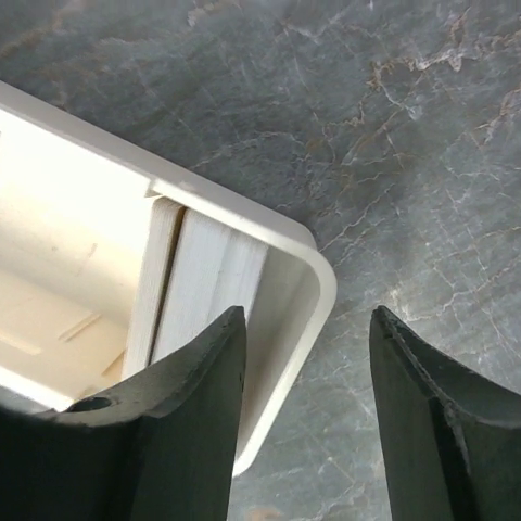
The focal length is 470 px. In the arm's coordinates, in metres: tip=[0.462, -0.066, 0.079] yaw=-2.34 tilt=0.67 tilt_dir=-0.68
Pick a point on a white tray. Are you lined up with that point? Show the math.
White tray: at (60, 239)
Going straight down, the gripper lands at: (308, 309)
Offset right in the picture ≈ -0.123 m
Offset up in the picture ≈ 0.010 m
Picture right, in the arm's axes = (cos(yaw), sin(yaw)) = (cos(-2.34), sin(-2.34)) = (-0.696, -0.718)
Picture up, in the arm's axes = (-sin(yaw), cos(yaw)) = (0.718, -0.696)
Move = offset right · picture right + offset up · picture up = -0.123 · (-0.696, -0.718) + 0.010 · (0.718, -0.696) = (0.093, 0.081) m
Goal = tip + move = (0.462, -0.066) + (0.093, 0.081) = (0.555, 0.015) m
Distance to move = √(0.093² + 0.081²) = 0.123 m
Lined up (within 0.02 m)? 0.123 ≥ 0.02, so no
